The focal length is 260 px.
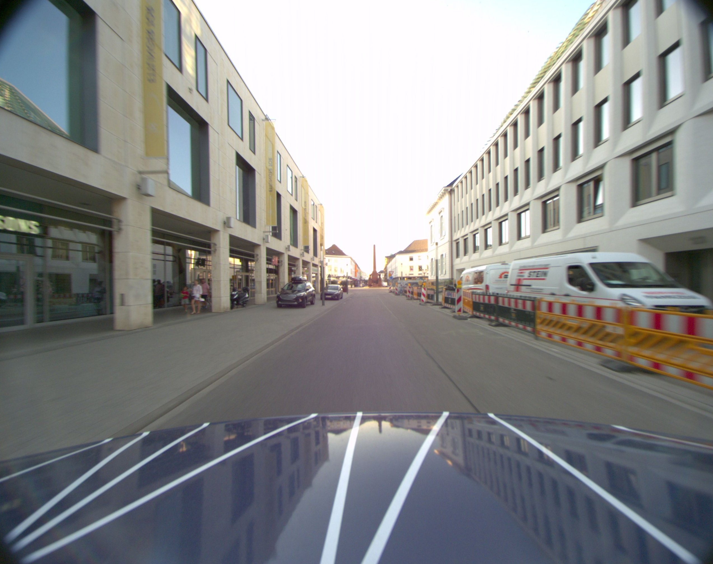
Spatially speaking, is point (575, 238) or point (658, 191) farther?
point (575, 238)

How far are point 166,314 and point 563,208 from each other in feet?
69.1

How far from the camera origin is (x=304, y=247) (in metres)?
29.7

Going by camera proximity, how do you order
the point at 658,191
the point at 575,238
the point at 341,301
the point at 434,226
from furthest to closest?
the point at 434,226 → the point at 341,301 → the point at 575,238 → the point at 658,191

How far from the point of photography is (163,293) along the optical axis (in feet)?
49.3

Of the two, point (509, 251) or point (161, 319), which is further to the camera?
point (509, 251)

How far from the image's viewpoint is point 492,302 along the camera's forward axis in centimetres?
880

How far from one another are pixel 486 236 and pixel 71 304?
37355 mm

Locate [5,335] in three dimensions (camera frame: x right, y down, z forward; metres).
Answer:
(-10.59, 1.61, 7.82)

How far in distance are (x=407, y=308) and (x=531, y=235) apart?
9055 mm

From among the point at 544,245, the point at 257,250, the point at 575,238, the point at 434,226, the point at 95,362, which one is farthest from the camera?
the point at 434,226

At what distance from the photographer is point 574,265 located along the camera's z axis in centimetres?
745

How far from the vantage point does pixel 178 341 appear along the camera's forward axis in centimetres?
741

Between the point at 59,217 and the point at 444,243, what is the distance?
32.8 metres

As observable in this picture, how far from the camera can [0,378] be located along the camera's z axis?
4.59 m

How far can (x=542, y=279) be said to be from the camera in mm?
8626

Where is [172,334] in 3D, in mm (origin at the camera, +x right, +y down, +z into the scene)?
(-5983, 1727, 8376)

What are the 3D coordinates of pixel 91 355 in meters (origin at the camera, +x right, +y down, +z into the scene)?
(-6.26, 1.73, 6.10)

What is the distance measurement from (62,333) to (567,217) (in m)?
21.5

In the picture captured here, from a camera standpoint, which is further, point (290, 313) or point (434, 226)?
point (434, 226)

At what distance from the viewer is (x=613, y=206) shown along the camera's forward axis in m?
10.4

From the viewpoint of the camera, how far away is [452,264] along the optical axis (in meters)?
31.3

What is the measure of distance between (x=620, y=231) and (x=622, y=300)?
6.37 m
